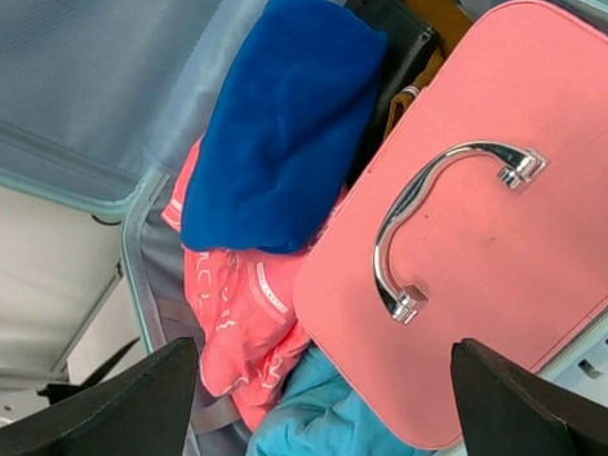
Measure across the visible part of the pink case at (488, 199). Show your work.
True size ≈ 12.4 cm
Opposite edges: (404, 113), (599, 313)
Size in the image = √((599 − 404)² + (313 − 113)²) = 279 px
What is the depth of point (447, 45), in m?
0.359
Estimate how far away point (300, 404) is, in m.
0.398
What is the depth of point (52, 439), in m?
0.076
